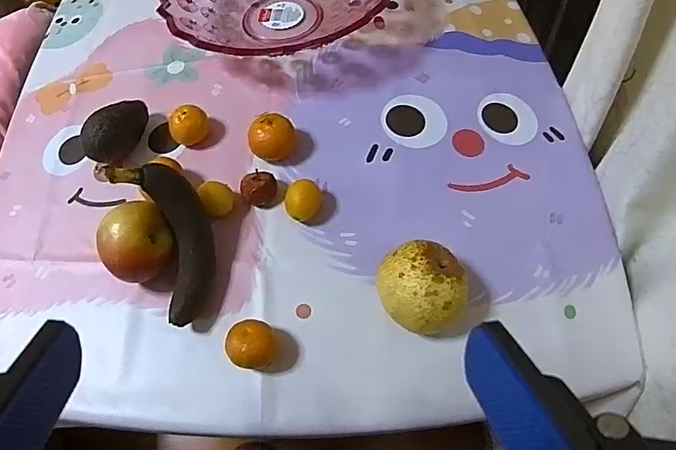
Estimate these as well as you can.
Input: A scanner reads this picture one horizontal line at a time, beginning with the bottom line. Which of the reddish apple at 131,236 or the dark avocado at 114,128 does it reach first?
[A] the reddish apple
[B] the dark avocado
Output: [A]
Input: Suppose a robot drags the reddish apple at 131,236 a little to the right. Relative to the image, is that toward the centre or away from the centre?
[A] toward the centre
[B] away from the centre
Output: [A]
